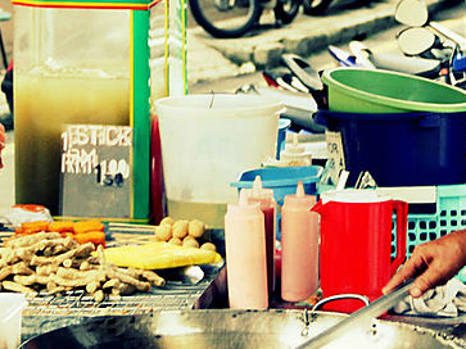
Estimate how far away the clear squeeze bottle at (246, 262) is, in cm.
320.3
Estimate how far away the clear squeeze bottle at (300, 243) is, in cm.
325.4
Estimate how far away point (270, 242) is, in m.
3.30
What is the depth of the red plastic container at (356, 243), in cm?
321.7
